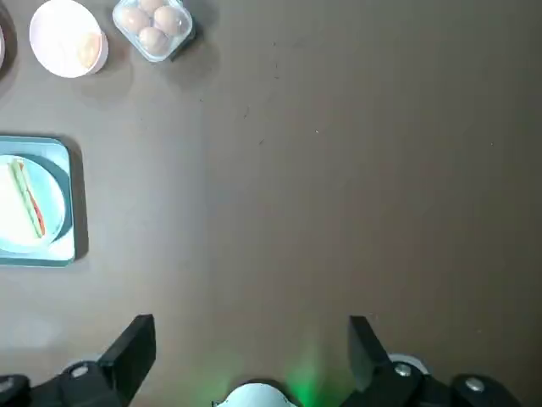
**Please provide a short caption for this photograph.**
A robot's view of a table with various food items placed along its left side.

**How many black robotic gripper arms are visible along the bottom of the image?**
Two arms

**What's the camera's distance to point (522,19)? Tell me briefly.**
Estimated at 557 mm.

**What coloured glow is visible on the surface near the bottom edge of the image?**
A green glow

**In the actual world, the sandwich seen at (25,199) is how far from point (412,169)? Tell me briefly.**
approx 713 mm

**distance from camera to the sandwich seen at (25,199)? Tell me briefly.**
About 592 mm from the camera.

